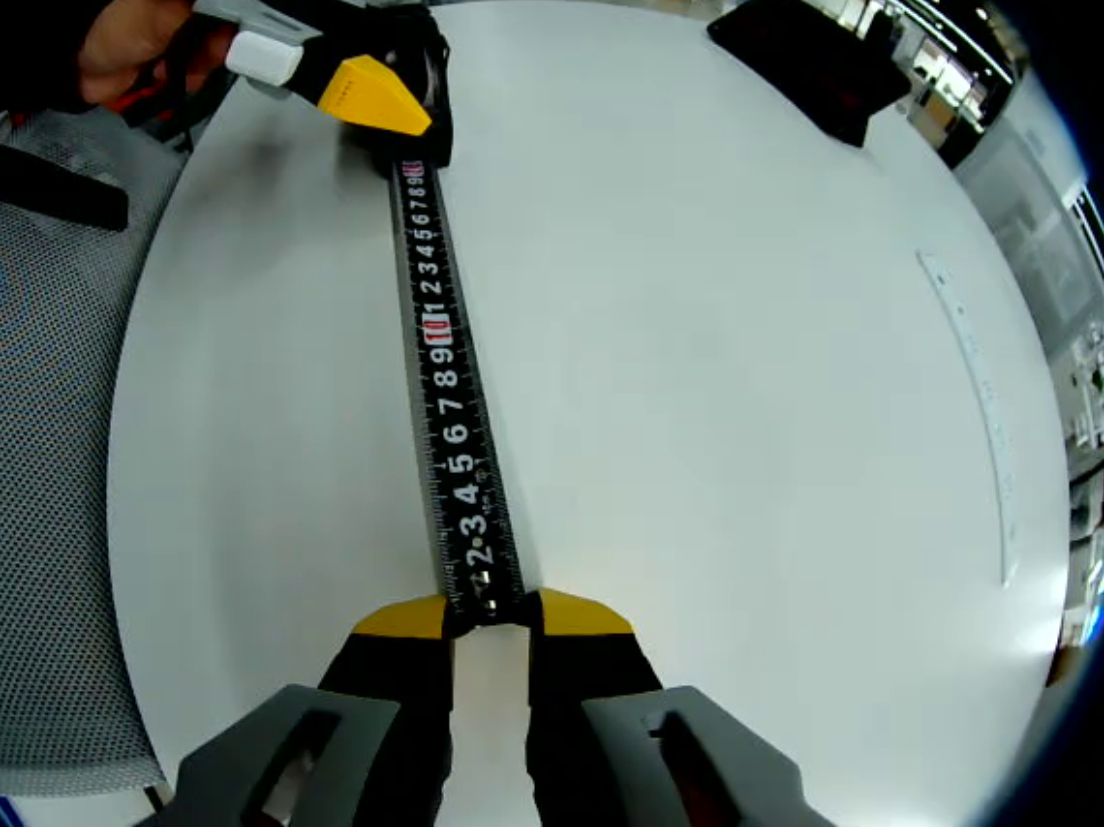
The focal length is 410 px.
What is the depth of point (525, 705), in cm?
11.0
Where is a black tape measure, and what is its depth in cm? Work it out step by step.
Pixel: (460, 473)
Opposite edges: (413, 399), (481, 385)
Size in pixels = sqrt((481 - 413)^2 + (399 - 385)^2) = 69 px
Real size ≈ 2.2 cm
Distance = focal length * real size / size in pixels = 410 * 2.2 / 69 = 13.1 cm
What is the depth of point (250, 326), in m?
0.165
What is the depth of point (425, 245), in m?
0.155
